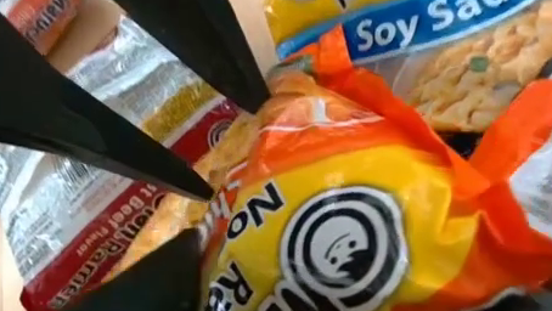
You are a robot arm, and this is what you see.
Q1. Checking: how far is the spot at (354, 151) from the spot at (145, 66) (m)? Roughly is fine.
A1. ~0.12 meters

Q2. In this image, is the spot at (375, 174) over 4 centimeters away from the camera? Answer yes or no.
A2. yes

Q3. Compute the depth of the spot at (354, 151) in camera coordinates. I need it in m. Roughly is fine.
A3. ~0.08 meters

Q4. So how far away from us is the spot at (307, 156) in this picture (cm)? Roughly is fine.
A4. ~9 centimeters

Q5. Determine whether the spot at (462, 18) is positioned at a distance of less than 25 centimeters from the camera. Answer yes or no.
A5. yes

